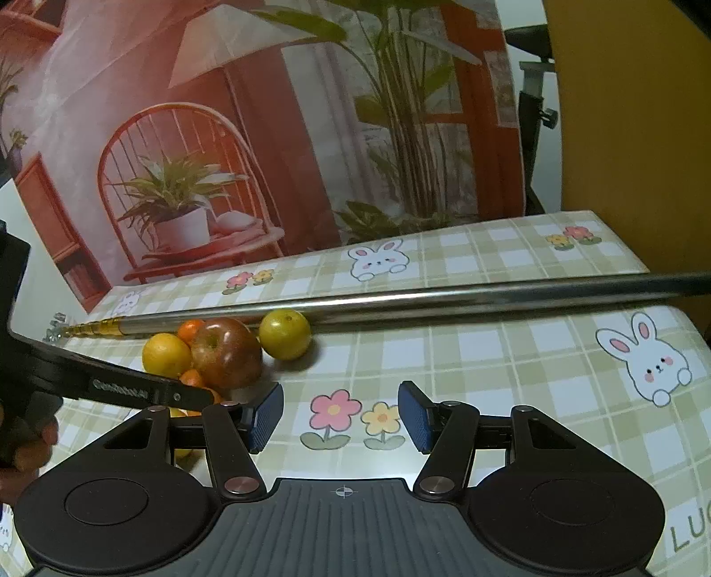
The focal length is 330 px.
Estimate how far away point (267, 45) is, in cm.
42.3
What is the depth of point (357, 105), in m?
0.495
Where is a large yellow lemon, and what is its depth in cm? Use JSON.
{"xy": [285, 331], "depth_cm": 28.4}
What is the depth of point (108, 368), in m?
0.144
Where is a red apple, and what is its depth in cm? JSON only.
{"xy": [225, 349], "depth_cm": 26.0}
